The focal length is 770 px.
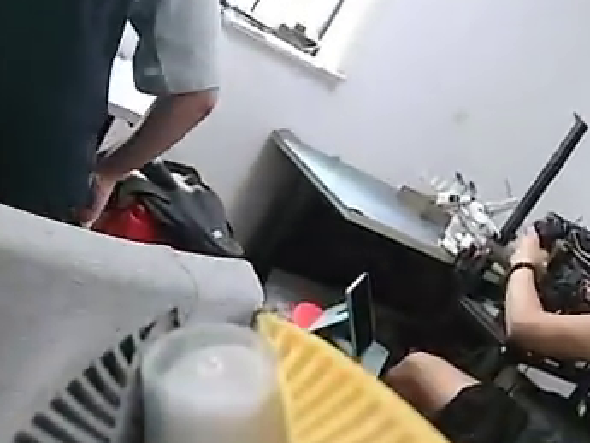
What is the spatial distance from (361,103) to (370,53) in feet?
0.61

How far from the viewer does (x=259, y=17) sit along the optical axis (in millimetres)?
2521

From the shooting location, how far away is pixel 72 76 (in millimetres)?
762

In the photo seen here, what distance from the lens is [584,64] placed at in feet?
10.22

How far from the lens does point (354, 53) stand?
2737mm

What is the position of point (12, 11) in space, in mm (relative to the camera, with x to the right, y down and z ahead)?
(-264, -197, 701)

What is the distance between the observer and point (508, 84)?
9.952ft

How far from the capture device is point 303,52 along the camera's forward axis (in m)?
2.64

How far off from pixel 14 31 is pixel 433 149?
8.064 ft

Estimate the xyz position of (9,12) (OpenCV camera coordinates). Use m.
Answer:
(-0.267, -0.195, 0.701)

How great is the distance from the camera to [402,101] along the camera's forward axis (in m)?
2.90

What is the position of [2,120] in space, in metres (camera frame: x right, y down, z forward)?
(-0.282, -0.097, 0.728)

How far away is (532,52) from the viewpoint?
118.55 inches

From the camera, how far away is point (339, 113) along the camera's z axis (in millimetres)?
2816
